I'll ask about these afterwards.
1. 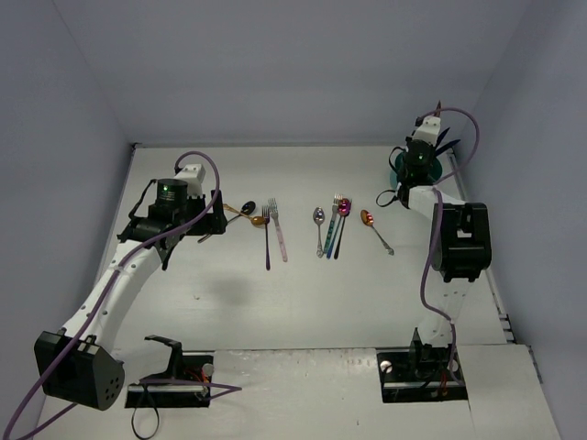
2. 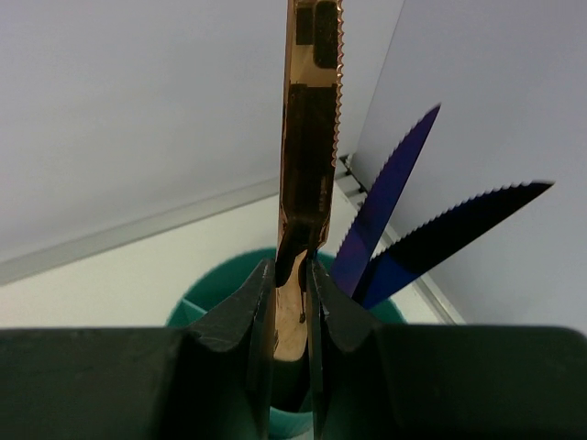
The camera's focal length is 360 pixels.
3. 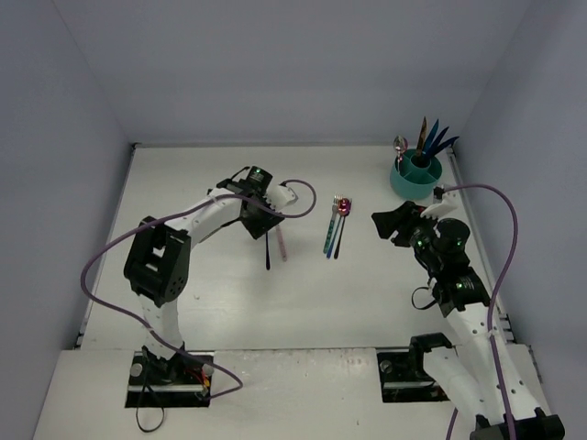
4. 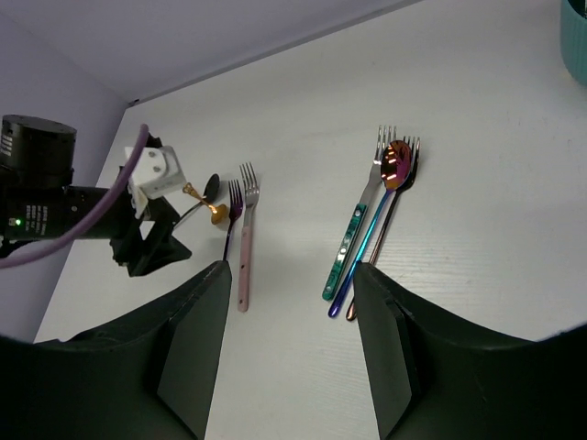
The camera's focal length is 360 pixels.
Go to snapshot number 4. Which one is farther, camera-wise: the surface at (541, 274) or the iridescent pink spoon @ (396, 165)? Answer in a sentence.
The iridescent pink spoon @ (396, 165) is deeper.

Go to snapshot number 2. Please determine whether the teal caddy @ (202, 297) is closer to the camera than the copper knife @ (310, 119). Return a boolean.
False

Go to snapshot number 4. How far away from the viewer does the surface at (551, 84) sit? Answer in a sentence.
It's about 36 cm away.

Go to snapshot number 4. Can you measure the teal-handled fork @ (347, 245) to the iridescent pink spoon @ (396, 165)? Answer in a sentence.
My estimate is 10 cm.

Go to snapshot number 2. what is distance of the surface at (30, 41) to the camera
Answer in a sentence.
I'd estimate 21 cm.

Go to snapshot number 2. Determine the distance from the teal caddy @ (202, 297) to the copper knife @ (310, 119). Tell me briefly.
Estimated: 16 cm.

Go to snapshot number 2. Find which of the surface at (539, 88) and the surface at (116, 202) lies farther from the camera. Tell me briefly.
Looks like the surface at (116, 202).

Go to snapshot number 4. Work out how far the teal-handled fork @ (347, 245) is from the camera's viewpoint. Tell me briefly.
Somewhere near 40 cm.

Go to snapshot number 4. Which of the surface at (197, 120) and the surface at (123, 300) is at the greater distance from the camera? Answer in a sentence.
The surface at (197, 120) is further.

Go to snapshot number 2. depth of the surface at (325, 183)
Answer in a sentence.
The surface at (325, 183) sits about 12 cm away.

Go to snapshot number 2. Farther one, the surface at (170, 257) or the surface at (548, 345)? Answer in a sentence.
I'd go with the surface at (170, 257).

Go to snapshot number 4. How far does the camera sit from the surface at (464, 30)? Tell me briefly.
Around 44 cm.

